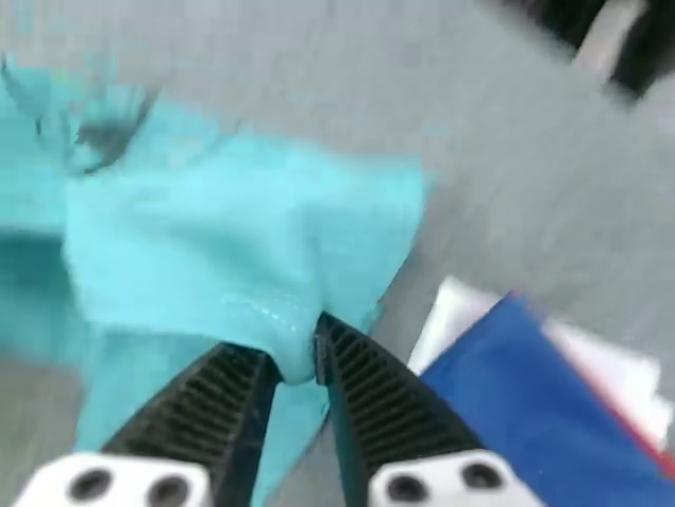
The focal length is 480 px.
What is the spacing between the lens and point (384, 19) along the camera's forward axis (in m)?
0.31

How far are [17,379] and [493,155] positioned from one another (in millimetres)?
314

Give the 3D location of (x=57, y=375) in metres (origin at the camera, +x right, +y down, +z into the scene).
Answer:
(-0.148, 0.069, 0.260)

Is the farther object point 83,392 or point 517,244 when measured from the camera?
point 517,244

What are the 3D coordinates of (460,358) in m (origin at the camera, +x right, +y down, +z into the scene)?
(0.070, 0.060, 0.261)

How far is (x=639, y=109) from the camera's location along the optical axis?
0.35m

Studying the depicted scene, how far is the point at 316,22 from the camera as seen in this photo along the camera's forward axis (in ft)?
1.00

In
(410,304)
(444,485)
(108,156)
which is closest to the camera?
(444,485)

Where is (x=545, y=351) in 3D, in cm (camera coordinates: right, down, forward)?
(12.0, 5.8, 27.0)

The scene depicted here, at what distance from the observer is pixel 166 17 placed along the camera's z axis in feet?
0.94

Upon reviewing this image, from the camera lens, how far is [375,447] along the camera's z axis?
0.09 metres

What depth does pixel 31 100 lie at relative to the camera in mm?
260

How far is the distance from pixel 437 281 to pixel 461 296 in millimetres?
17

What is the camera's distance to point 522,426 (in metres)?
0.26

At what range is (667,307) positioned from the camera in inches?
13.41

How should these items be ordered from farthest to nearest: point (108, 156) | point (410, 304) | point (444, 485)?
point (410, 304), point (108, 156), point (444, 485)

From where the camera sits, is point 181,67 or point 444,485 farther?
point 181,67

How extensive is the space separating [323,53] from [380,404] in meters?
0.26

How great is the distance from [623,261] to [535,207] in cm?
7.6

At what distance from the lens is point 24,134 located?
251mm

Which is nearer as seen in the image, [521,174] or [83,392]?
[83,392]

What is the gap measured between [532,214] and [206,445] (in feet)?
0.96

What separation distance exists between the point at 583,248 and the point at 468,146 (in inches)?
4.22
